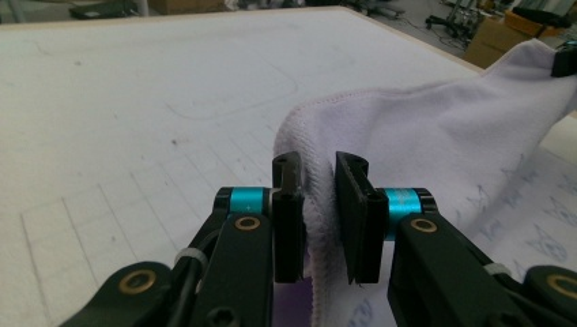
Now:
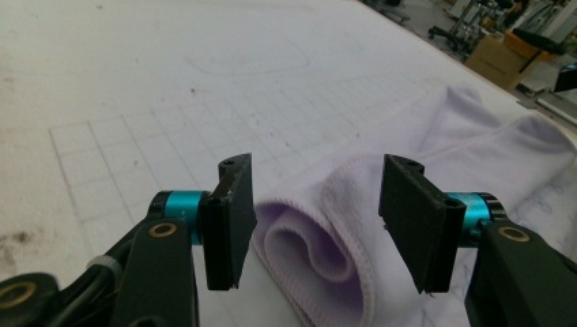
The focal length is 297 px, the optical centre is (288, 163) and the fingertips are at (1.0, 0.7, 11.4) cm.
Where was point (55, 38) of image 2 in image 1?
[31, 107]
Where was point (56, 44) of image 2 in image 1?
[32, 113]
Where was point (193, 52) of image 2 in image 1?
[174, 97]
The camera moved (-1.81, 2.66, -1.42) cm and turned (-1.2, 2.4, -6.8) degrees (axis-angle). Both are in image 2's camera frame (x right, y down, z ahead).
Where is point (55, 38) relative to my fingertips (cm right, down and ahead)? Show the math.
In image 1: (31, 107)
Lens distortion: small
Without the rotation = (31, 107) rotated by (1.2, -2.4, 6.8) degrees = (16, 66)
Shift in x = 16 - 55 = -39 px
Pixels from centre = 16 - 288 = -272 px
Depth = (focal length * move right - pixels from centre * move ahead) / shift = (297 * (-1.81) - (-272) * (-1.42)) / (-39) = (-537.57 - 386.24) / (-39) = -923.81 / (-39) = 23.7 cm
Right of the camera: about -18.9 cm
Down from the camera: about -10.1 cm
Offset = (right, down, depth) - fingertips = (-18.9, -10.1, 23.7) - (1.0, 0.7, 11.4) = (-19.9, -10.8, 12.3) cm
Between the fingers? no
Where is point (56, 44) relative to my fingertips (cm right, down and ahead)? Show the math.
In image 1: (32, 113)
Lens distortion: small
Without the rotation = (32, 113) rotated by (1.2, -2.4, 6.8) degrees = (17, 72)
Shift in x = 17 - 56 = -39 px
Pixels from centre = 17 - 288 = -271 px
Depth = (focal length * move right - pixels from centre * move ahead) / shift = (297 * (-1.81) - (-271) * (-1.42)) / (-39) = (-537.57 - 384.82) / (-39) = -922.39 / (-39) = 23.7 cm
Right of the camera: about -18.8 cm
Down from the camera: about -9.6 cm
Offset = (right, down, depth) - fingertips = (-18.8, -9.6, 23.7) - (1.0, 0.7, 11.4) = (-19.8, -10.3, 12.3) cm
Between the fingers? no
